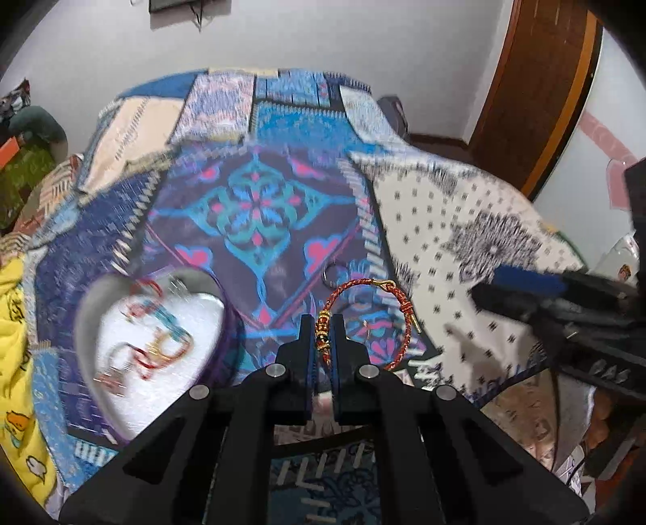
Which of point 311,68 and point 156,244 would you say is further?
point 311,68

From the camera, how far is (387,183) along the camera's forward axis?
23.5cm

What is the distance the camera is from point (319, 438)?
10.7 cm

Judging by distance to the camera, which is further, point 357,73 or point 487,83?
point 487,83

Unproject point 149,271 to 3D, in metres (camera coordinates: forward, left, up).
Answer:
(0.148, 0.127, -0.008)

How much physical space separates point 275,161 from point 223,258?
0.375ft

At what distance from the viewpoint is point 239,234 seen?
17.9 centimetres

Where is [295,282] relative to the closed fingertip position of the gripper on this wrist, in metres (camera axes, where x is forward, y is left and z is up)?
(0.040, 0.020, 0.019)

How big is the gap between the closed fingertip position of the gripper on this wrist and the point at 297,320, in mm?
29

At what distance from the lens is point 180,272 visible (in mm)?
126

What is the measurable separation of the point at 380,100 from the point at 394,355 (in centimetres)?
160.7

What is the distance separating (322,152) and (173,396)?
0.263 meters

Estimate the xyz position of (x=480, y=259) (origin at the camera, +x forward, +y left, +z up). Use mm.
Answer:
(194, -142, 1)

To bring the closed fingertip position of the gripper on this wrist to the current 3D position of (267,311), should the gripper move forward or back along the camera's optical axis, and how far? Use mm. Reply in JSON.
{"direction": "forward", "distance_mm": 22}

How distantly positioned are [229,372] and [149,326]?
0.051 meters

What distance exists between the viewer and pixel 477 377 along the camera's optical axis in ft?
0.468

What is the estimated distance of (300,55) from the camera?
1001 mm

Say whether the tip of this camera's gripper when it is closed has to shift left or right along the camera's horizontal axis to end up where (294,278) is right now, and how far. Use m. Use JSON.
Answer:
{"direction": "left", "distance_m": 0.020}

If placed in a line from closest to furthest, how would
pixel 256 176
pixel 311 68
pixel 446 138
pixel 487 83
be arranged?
pixel 256 176, pixel 311 68, pixel 487 83, pixel 446 138

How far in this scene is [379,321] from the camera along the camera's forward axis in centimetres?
16.3

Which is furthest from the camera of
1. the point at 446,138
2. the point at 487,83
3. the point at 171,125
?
the point at 446,138

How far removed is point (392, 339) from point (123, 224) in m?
0.233

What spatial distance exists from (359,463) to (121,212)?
0.266 metres

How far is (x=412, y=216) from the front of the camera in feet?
0.752

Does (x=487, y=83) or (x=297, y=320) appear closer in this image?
(x=297, y=320)

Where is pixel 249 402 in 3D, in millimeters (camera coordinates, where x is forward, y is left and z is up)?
(62, 22, -42)

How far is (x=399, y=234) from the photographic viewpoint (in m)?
0.217
